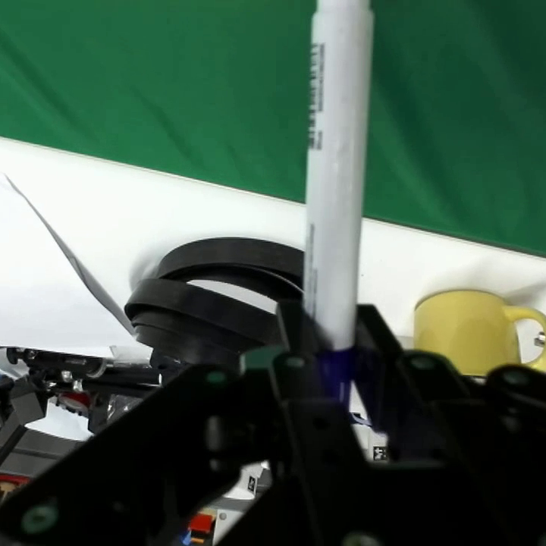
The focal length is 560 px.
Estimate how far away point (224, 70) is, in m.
0.30
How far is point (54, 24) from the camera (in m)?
0.29
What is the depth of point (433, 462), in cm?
9.9
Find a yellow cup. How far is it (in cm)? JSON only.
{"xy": [462, 334], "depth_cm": 45.6}
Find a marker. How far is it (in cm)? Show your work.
Location: (337, 167)
Endpoints: (307, 198), (362, 201)
Size in pixels = sqrt((362 - 307)^2 + (201 - 198)^2) = 55 px
Real size: about 1.4 cm
Depth = focal length * real size / size in pixels = 560 * 1.4 / 55 = 14.3 cm
